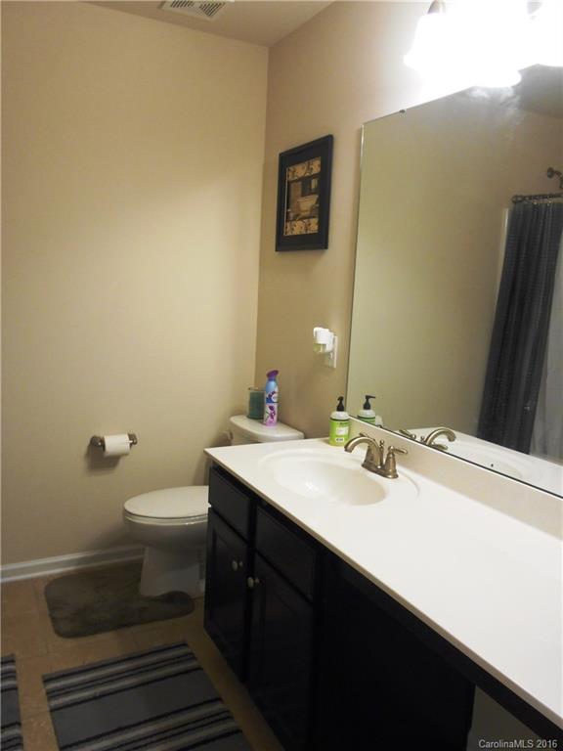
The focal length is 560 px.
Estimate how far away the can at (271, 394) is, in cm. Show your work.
Edges: (272, 369), (270, 426)
Actual span ≈ 26.0 cm
Span in pixels = √((272 − 270)² + (426 − 369)²) = 57 px
Distance = focal length × actual span / span in pixels = 560 × 26.0 / 57 = 255.4 cm
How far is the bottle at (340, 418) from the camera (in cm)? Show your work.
Edges: (341, 395), (338, 446)
Actual span ≈ 19.2 cm
Span in pixels = √((341 − 338)² + (446 − 395)²) = 51 px
Distance = focal length × actual span / span in pixels = 560 × 19.2 / 51 = 210.8 cm
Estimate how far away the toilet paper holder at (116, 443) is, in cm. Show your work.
Edges: (88, 445), (137, 441)
Actual span ≈ 22.3 cm
Span in pixels = √((137 − 88)² + (445 − 441)²) = 49 px
Distance = focal length × actual span / span in pixels = 560 × 22.3 / 49 = 254.9 cm
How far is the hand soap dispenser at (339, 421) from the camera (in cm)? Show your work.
Edges: (341, 395), (338, 446)
Actual span ≈ 19.2 cm
Span in pixels = √((341 − 338)² + (446 − 395)²) = 51 px
Distance = focal length × actual span / span in pixels = 560 × 19.2 / 51 = 210.8 cm
